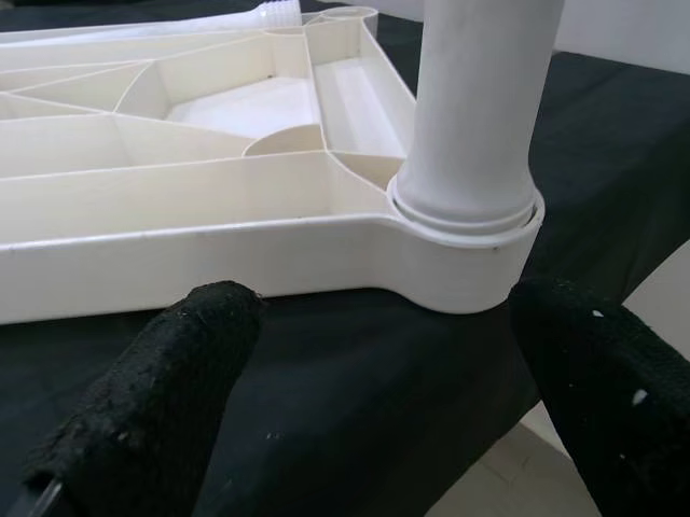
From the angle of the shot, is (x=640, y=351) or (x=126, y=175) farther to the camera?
(x=126, y=175)

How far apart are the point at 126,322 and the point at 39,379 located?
2.8cm

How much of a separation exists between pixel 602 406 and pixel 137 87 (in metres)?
0.23

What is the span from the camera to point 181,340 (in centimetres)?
6.9

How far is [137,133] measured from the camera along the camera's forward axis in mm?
183

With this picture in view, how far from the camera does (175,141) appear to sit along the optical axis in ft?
0.59

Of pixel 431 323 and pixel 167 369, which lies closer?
pixel 167 369

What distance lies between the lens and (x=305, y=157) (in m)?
0.15

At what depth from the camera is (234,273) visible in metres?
0.13

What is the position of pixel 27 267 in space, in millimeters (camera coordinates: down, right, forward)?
(2, -89, 123)

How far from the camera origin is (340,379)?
129 millimetres

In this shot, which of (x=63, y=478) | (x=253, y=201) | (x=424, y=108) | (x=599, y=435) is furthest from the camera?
(x=253, y=201)

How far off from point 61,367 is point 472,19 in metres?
0.15

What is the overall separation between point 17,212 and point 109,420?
0.14 metres

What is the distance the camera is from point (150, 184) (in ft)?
0.49

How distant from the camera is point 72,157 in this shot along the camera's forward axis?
0.621 ft

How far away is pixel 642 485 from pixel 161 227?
0.15 m

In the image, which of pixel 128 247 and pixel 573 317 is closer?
pixel 573 317

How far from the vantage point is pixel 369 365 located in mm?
133

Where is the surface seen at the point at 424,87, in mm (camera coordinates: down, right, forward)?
(-43, 19, 111)

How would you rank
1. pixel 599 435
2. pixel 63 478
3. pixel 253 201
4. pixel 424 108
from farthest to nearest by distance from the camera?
pixel 253 201, pixel 424 108, pixel 599 435, pixel 63 478

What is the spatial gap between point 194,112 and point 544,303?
240 millimetres

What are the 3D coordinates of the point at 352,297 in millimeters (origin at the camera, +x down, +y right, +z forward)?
(13, 1, 151)
